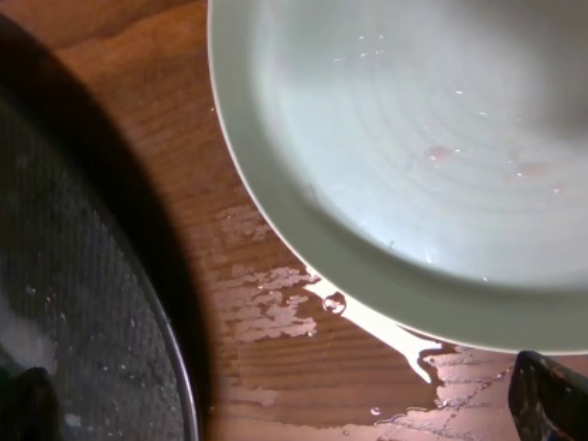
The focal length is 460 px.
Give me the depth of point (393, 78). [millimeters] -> About 151 mm.
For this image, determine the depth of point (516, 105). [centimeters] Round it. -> About 14 cm.
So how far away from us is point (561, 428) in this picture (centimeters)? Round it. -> About 8 cm.
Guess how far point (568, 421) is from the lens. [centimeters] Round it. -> About 8 cm.
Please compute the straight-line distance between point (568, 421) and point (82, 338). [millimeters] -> About 216 mm.
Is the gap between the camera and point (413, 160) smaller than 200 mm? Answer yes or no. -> Yes.
